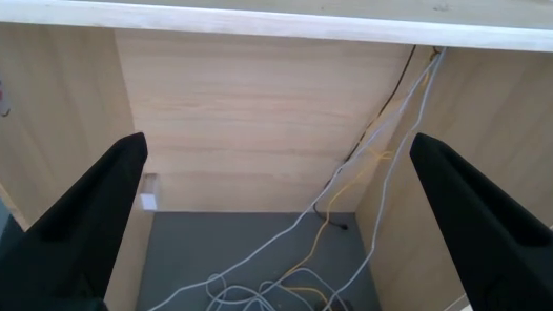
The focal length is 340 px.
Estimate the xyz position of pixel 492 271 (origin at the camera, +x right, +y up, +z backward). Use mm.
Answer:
(54, -29, -90)

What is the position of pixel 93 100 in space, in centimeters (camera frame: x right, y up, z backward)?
(-34.6, 10.3, -62.8)

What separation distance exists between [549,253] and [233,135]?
906 mm

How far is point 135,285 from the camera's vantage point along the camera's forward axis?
3.181 ft

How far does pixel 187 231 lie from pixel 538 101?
98.1cm

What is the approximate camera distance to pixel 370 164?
1095mm

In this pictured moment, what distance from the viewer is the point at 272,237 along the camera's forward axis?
116.7cm

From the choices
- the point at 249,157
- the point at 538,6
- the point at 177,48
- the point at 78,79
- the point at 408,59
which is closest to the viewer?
the point at 538,6

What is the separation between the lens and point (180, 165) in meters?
1.032

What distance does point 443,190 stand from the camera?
0.370 feet

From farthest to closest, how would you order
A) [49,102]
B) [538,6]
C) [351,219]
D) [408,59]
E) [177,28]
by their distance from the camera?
[351,219]
[408,59]
[49,102]
[538,6]
[177,28]

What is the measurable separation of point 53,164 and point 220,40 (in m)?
0.432

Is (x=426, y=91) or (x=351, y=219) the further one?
(x=351, y=219)

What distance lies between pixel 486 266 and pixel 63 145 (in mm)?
590

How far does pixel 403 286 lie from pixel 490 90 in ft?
1.858

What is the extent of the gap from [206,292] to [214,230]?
8.09 inches

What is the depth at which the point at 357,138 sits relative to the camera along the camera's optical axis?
1014 mm

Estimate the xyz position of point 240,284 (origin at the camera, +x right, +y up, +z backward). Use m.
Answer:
(-0.114, -0.402, -1.059)

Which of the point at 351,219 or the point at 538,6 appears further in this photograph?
the point at 351,219

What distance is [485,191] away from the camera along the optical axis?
10.2cm

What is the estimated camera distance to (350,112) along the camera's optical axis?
0.948 m

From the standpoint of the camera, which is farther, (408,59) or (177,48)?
(408,59)

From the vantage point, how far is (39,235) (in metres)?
0.078
